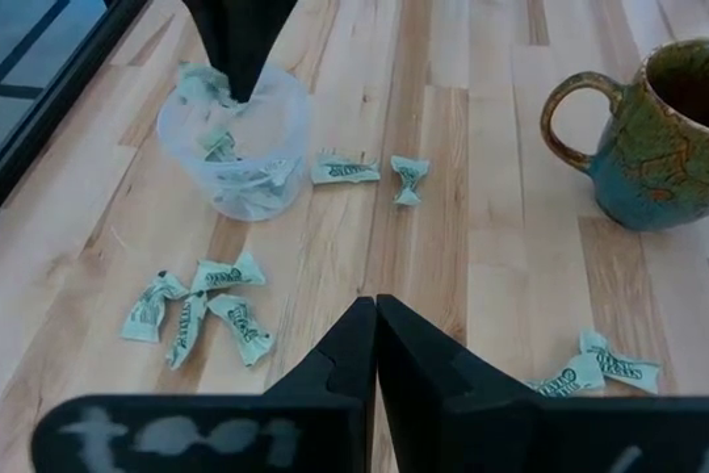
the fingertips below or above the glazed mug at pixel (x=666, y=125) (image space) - below
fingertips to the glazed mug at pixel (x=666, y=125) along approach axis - 0.164 metres
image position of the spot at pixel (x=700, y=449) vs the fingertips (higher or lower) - lower
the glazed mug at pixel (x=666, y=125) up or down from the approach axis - up
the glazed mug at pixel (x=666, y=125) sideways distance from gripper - right: 0.184 metres
